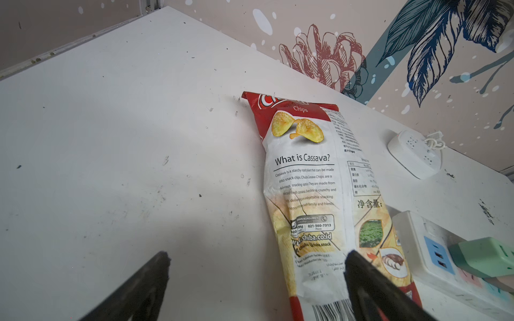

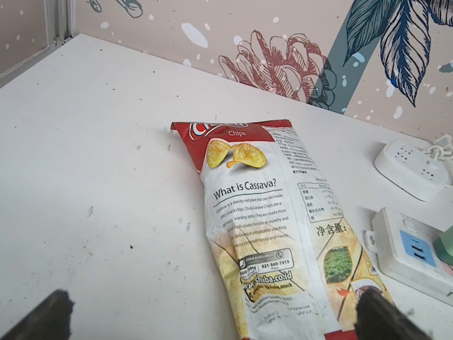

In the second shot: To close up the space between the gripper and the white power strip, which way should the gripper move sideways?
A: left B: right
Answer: B
